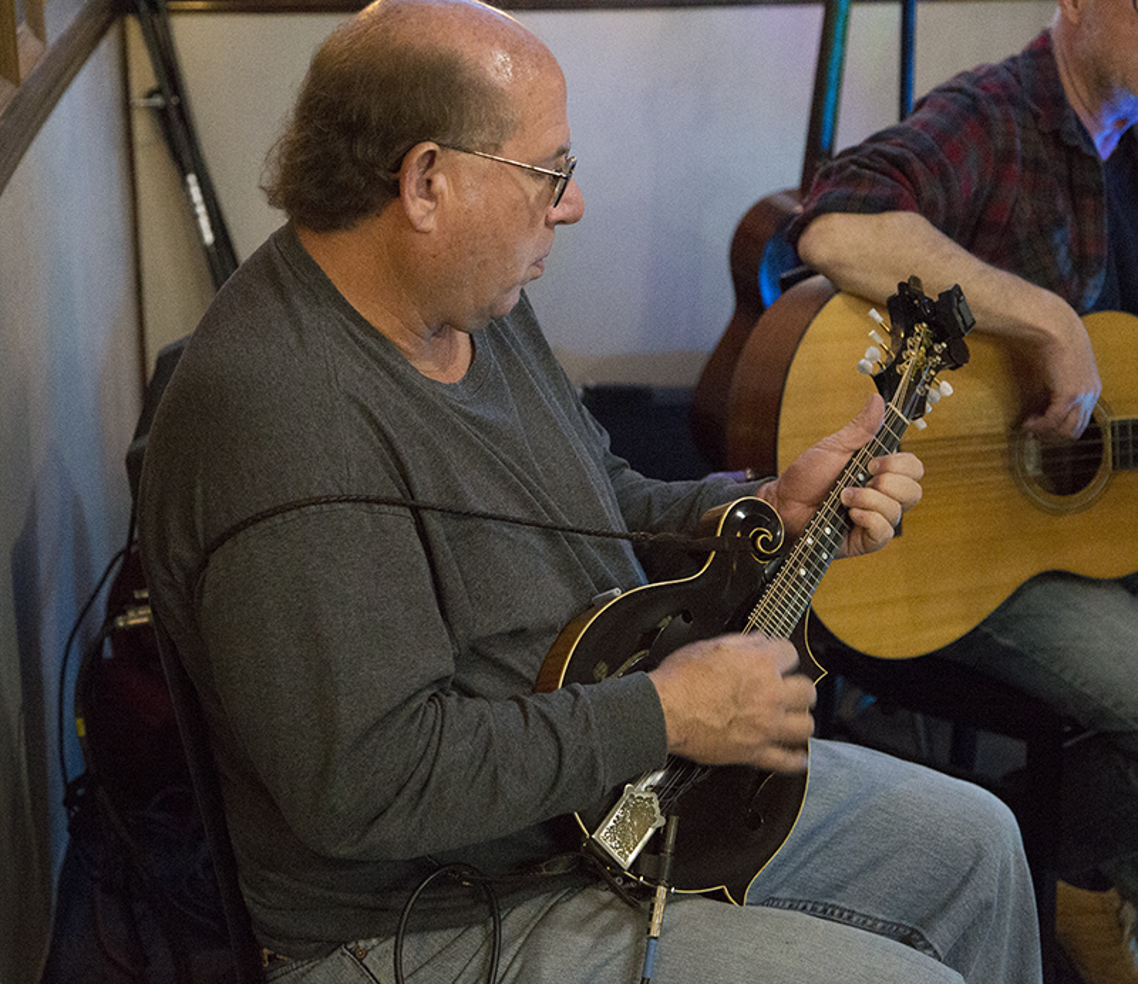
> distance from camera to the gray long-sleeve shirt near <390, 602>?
5.5 feet.
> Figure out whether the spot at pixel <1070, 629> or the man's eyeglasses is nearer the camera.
The man's eyeglasses.
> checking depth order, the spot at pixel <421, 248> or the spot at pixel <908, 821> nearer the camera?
The spot at pixel <421, 248>.
